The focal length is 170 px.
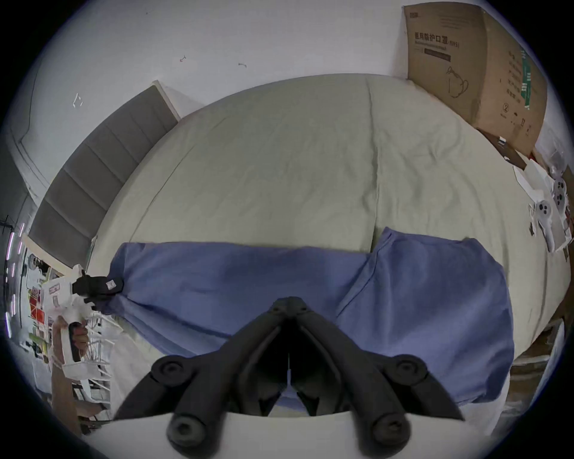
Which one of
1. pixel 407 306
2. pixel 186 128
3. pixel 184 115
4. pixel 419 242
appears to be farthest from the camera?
pixel 184 115

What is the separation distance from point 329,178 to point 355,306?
0.172m

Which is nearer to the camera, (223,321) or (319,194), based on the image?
(223,321)

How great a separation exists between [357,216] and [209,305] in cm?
20.5

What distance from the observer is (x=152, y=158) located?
1.837 feet

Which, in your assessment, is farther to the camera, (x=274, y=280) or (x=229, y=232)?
(x=229, y=232)

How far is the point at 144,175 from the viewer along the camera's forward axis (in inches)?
19.00

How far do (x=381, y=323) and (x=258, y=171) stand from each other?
0.278m

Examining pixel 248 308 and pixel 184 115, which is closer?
pixel 248 308

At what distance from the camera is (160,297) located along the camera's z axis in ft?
0.619

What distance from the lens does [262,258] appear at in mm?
191

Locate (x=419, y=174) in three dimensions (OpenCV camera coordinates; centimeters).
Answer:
(20.5, -8.5, 20.1)

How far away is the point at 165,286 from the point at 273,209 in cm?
19.5

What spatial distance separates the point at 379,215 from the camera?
186 millimetres

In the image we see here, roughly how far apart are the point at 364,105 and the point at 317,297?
0.474 metres

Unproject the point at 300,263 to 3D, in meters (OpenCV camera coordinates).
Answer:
(0.014, 0.036, 0.177)

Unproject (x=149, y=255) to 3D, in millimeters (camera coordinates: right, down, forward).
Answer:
(-248, 46, 239)

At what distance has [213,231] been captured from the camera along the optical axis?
0.235m

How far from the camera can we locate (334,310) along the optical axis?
0.475ft

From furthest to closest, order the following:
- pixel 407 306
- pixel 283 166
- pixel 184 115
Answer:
pixel 184 115 > pixel 283 166 > pixel 407 306

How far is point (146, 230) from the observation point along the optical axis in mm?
290

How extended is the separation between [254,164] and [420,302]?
0.321 m

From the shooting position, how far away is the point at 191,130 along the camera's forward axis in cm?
56.2
